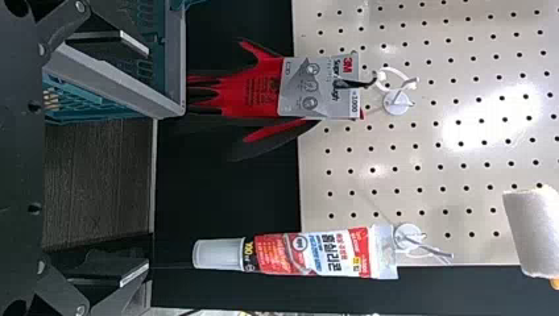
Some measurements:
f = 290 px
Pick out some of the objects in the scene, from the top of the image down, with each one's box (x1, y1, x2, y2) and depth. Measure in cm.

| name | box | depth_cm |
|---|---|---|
| white pegboard | [293, 0, 559, 265] | 37.4 |
| red and black glove | [187, 40, 319, 161] | 31.7 |
| white pegboard hook | [376, 67, 419, 116] | 38.5 |
| white paint roller | [504, 186, 559, 290] | 27.2 |
| white pegboard hook | [394, 224, 454, 265] | 35.7 |
| silicone sealant tube | [192, 225, 398, 279] | 28.7 |

